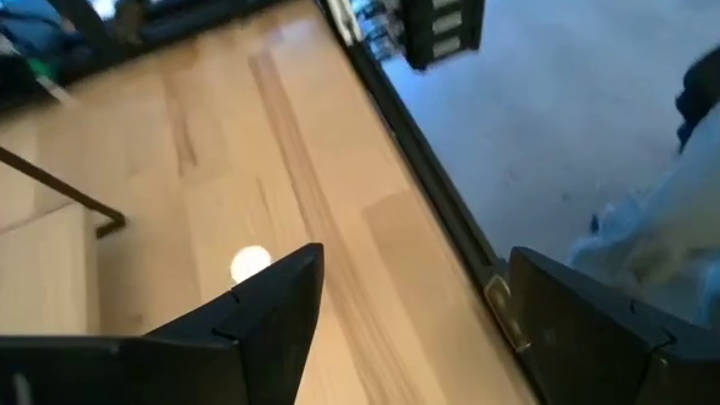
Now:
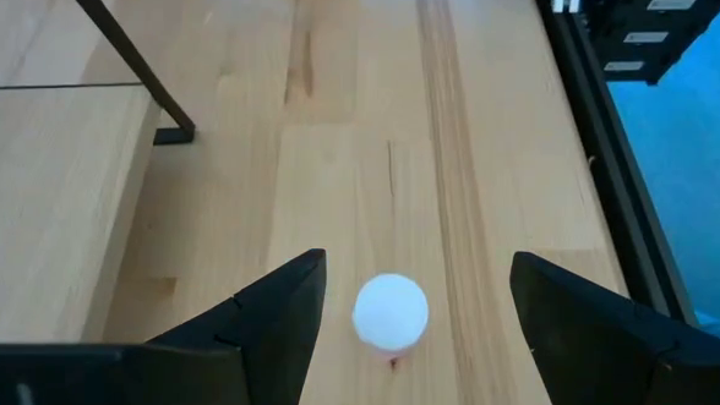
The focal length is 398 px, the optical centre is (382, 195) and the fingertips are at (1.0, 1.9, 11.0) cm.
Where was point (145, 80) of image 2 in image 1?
[74, 197]
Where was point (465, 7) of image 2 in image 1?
[288, 64]
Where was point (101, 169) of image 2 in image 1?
[65, 263]
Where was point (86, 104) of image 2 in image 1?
[39, 230]
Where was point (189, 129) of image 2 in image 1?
[119, 217]
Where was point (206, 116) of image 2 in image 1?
[128, 206]
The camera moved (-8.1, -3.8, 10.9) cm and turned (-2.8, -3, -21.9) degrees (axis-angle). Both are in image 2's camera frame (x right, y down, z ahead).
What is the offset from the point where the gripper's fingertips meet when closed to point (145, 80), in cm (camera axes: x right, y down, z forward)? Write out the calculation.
In image 1: (74, 197)
Lens distortion: small, but the parallax is too slight for a reliable depth
Depth by eye ≈ 19.9 cm
Right of the camera ≈ -12.0 cm
Down from the camera ≈ -5.8 cm
Offset = (right, down, depth) - fingertips = (-12.0, -5.8, 19.9) - (1.0, 1.9, 11.0) = (-13.0, -7.7, 8.9) cm
Would closing now pinch that exact spot? no
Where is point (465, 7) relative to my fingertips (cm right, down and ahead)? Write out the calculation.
In image 1: (288, 64)
Lens distortion: small
With the camera's turn undone = (288, 64) rotated by (2.8, 3, 21.9) degrees = (367, 21)
Parallax in x = 367 - 465 = -98 px
Pixels from centre = 367 - 382 = -15 px
Depth = (focal length * move right - pixels from centre * move ahead) / parallax = (398 * (-8.1) - (-15) * 10.9) / (-98) = (-3223.8 - (-163.5)) / (-98) = -3060.3 / (-98) = 31.2 cm
Right of the camera ≈ 6.6 cm
Down from the camera ≈ -14.9 cm
Offset = (right, down, depth) - fingertips = (6.6, -14.9, 31.2) - (1.0, 1.9, 11.0) = (5.6, -16.8, 20.2) cm
Would closing now pinch that exact spot? no
